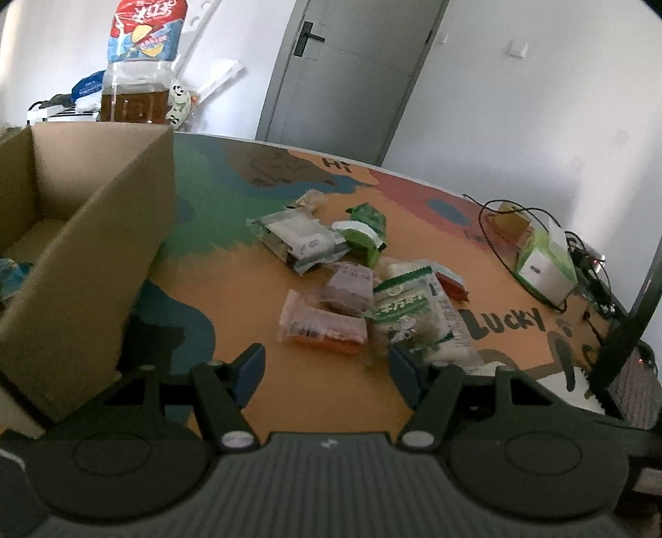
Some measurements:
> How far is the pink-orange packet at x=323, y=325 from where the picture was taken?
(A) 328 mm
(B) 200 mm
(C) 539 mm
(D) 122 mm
B
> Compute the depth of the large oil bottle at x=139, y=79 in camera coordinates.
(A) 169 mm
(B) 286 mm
B
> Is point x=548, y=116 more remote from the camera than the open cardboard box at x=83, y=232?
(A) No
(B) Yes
B
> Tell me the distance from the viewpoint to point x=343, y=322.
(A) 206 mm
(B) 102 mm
A
